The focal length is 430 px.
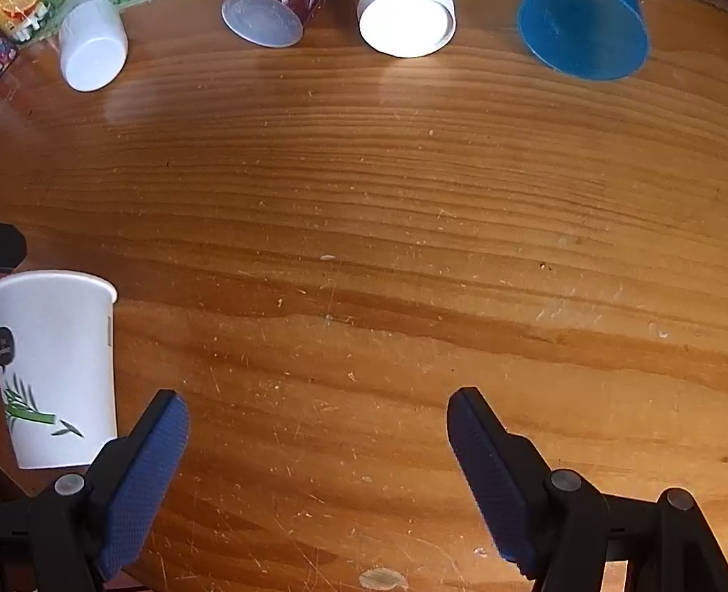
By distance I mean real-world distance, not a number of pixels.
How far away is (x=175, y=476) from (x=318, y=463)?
69mm

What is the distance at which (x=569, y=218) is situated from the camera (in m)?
0.173

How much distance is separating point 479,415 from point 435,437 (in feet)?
0.206

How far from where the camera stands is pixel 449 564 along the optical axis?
0.140 metres

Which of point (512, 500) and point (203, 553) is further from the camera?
point (203, 553)

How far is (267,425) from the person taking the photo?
0.559 ft

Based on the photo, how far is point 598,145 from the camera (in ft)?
0.593

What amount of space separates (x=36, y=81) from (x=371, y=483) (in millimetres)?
509

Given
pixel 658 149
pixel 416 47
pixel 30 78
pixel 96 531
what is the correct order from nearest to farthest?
pixel 96 531, pixel 658 149, pixel 416 47, pixel 30 78

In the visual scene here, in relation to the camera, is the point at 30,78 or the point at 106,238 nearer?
the point at 106,238

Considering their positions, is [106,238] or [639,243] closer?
[639,243]

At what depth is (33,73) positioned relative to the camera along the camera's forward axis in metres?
0.342

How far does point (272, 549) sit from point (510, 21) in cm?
30.8

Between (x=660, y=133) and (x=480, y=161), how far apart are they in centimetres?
10.7

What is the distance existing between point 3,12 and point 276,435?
645mm

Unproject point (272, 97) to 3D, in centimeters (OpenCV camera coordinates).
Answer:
(-5.2, -11.7, 22.8)

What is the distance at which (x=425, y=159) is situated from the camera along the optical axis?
0.195m

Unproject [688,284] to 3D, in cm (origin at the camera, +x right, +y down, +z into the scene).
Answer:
(14.7, -0.3, 15.2)

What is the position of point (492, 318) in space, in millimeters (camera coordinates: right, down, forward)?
(52, 9, 167)

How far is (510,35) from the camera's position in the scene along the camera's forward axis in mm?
212

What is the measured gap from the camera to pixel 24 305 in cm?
13.8

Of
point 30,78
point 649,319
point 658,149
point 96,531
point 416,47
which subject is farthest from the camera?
point 30,78

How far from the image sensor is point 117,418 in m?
0.184
